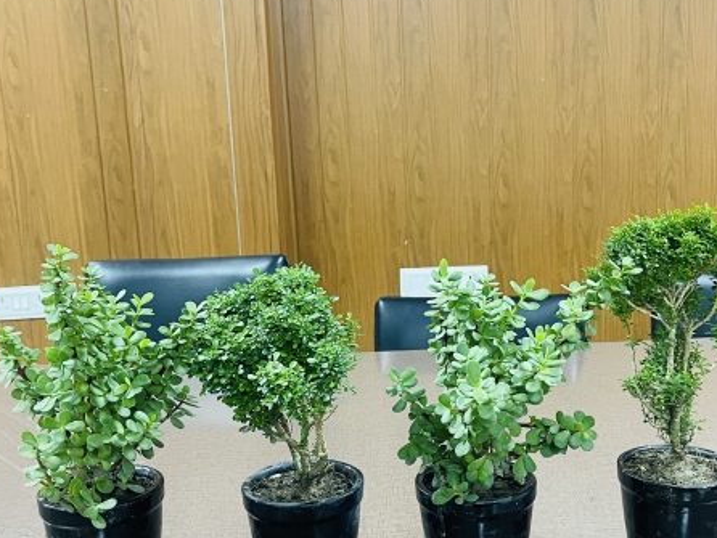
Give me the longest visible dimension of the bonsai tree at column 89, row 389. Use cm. around 25.7 cm
